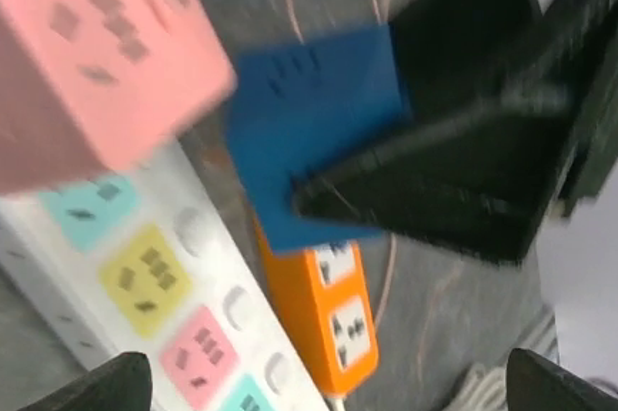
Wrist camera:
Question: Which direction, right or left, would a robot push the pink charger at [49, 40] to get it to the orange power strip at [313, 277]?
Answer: Right

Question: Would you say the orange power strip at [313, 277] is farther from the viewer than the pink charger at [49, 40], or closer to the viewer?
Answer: Farther

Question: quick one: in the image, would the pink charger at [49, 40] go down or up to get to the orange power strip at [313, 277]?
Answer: Down

